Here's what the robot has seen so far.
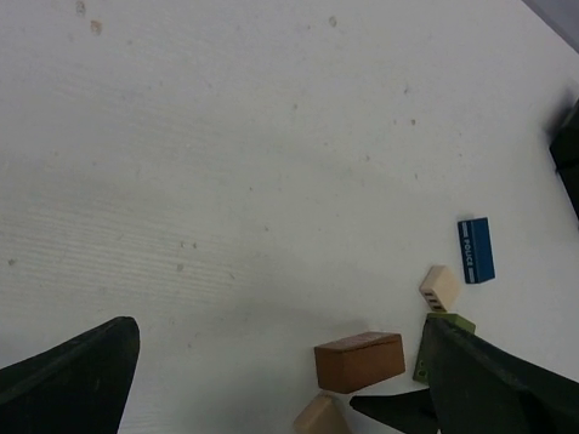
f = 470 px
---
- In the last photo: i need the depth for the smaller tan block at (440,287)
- Looks like 405 millimeters.
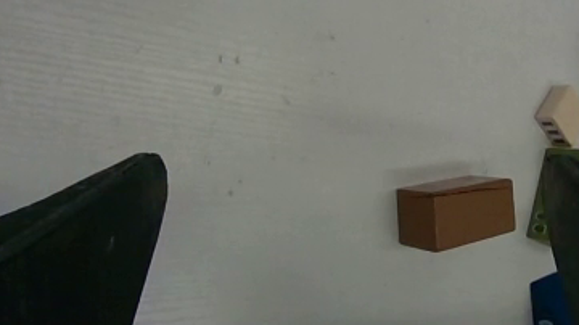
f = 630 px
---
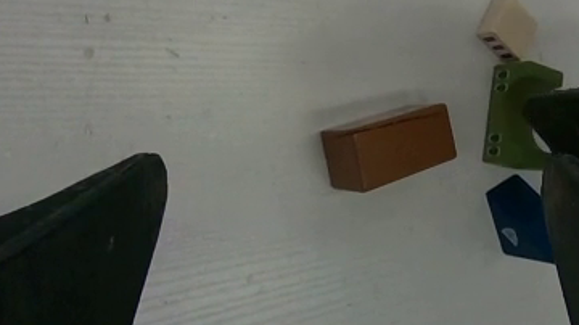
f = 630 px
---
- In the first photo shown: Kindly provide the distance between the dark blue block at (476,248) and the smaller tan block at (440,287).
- 66 millimeters or so.
